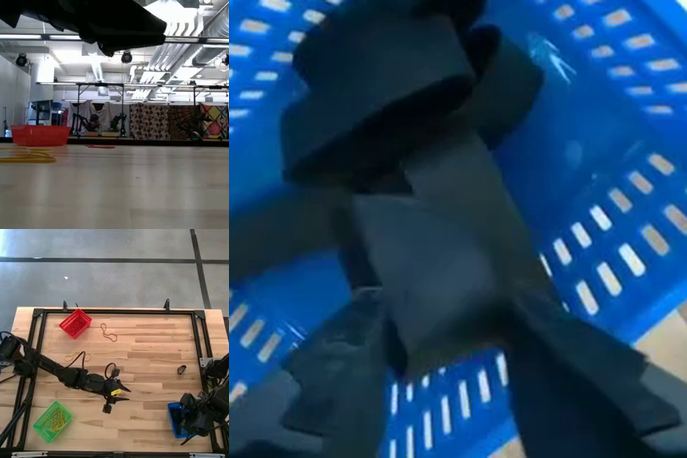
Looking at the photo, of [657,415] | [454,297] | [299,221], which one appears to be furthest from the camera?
[299,221]

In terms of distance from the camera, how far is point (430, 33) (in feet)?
0.475

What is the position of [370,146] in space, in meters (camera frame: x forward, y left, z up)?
(0.149, 0.022, 0.021)

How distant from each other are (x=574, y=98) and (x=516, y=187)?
0.099 feet

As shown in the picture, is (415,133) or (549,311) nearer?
(549,311)

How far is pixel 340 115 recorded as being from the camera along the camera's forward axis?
0.479ft

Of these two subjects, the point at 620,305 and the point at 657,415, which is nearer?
the point at 657,415

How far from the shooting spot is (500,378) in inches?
6.05

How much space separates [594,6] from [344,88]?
6.1cm

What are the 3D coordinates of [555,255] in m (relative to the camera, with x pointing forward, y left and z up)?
(0.175, -0.027, -0.007)

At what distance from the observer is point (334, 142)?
147 millimetres

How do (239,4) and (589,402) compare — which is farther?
(239,4)

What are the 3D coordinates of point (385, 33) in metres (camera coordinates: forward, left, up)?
(0.146, 0.018, 0.048)

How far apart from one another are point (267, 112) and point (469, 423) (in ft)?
0.338

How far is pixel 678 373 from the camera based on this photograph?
20.2cm

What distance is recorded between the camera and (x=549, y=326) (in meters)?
0.088

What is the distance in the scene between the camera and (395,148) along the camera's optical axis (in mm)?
147

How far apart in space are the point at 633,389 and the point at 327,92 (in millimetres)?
109

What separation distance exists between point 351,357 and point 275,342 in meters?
0.125

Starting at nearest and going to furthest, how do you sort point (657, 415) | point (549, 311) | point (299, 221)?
point (657, 415) → point (549, 311) → point (299, 221)

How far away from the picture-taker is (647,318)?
0.440 feet

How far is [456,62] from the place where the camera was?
14.2cm
